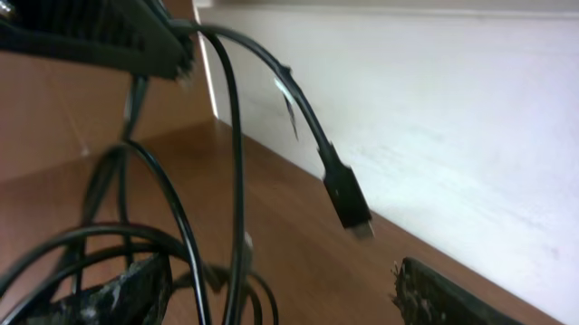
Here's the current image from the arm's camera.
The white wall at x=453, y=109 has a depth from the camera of 16.2 inches.
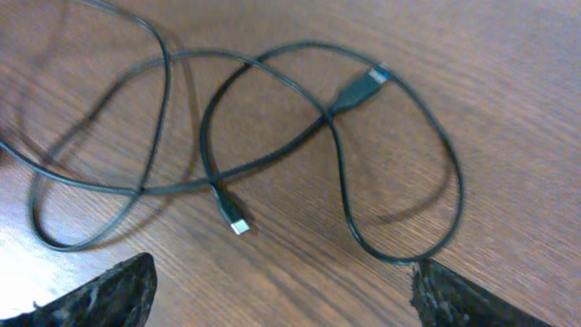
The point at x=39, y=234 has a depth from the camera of 6.8 inches.
